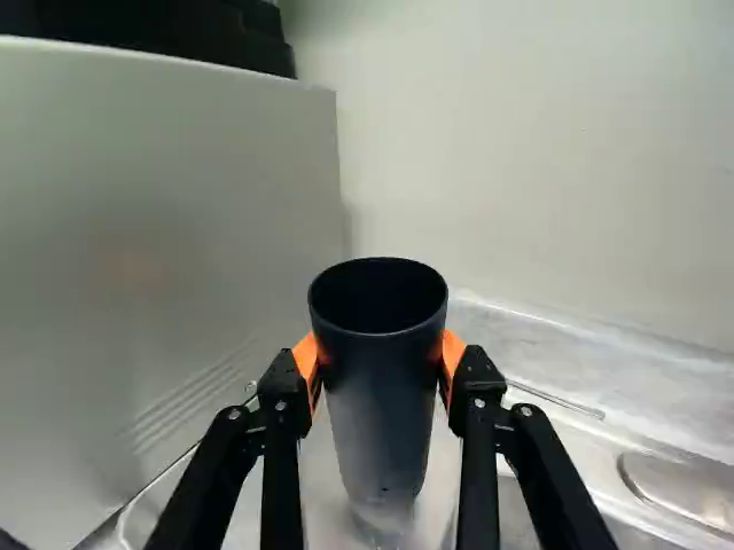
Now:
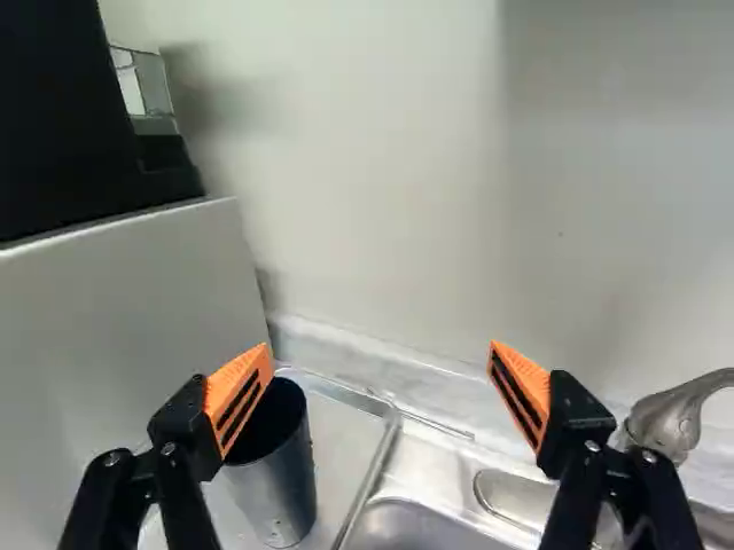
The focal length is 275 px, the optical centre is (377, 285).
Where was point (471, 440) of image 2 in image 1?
[601, 419]
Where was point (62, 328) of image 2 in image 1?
[139, 181]
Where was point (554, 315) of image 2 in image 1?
out of view
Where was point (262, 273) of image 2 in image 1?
[337, 211]
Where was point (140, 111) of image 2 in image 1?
out of view
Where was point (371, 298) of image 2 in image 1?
[475, 235]
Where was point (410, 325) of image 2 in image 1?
[524, 270]
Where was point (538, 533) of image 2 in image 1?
[720, 532]
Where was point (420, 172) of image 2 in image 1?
[583, 45]
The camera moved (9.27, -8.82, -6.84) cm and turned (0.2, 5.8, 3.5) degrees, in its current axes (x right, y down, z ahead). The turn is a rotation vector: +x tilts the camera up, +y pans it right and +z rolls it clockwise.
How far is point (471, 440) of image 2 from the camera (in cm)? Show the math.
In image 1: (601, 419)
Lens distortion: small
Corrected for the turn = (601, 419) rotated by (-0.2, -5.8, -3.5) degrees = (565, 398)
Parallax in x = 565 - 471 = 94 px
Pixels from centre = 565 - 377 = 188 px
Depth = (focal length * move right - pixels from centre * move ahead) / parallax = (275 * 9.27 - 188 * (-6.84)) / 94 = (2549.25 - (-1285.92)) / 94 = 3835.17 / 94 = 40.8 cm
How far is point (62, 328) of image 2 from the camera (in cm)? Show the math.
In image 1: (139, 181)
Lens distortion: too large to triangulate
Depth ~ 21.7 cm
